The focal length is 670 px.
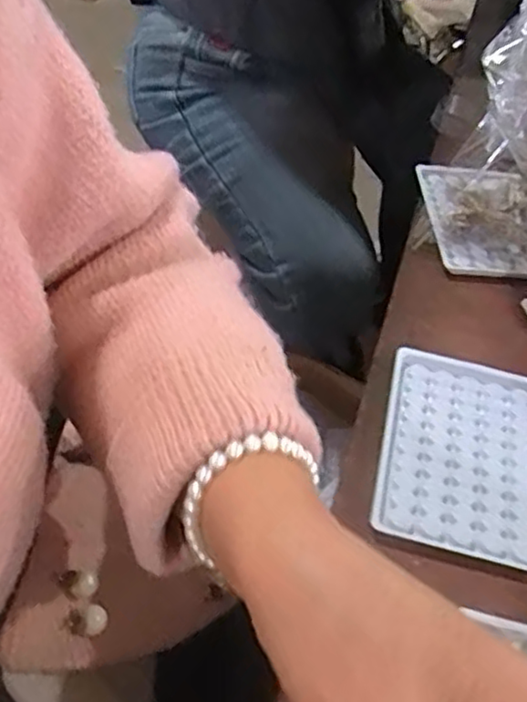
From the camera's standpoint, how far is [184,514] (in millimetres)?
252

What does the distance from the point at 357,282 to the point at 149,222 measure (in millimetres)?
540

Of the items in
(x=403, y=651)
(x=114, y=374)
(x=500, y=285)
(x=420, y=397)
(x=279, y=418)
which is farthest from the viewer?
(x=500, y=285)

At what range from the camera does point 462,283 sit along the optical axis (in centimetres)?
48.3

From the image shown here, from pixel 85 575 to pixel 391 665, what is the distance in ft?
0.747

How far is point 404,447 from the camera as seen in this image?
1.244 feet

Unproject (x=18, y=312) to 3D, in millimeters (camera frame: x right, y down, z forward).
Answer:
(-98, -15, 273)

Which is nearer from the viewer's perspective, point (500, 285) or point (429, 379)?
point (429, 379)

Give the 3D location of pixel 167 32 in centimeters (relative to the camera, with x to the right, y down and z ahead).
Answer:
(-13.0, -43.0, 91.8)

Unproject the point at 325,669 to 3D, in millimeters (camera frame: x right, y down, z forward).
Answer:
(18, 94, 196)

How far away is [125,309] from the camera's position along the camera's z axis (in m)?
0.296

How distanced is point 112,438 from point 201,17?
0.765m

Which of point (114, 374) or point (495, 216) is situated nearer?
point (114, 374)

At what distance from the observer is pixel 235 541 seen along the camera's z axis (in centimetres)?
23.0

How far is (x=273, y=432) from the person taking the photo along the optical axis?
0.825 feet

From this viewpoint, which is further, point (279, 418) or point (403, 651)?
point (279, 418)

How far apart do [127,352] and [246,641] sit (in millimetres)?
334

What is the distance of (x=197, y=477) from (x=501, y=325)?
0.968 feet

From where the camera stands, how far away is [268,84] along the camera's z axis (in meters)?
0.905

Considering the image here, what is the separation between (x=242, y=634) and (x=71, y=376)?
0.309 metres

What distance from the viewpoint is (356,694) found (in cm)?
18.9

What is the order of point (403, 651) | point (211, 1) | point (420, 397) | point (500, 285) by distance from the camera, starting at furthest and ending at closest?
point (211, 1)
point (500, 285)
point (420, 397)
point (403, 651)

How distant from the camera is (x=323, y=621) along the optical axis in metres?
0.203
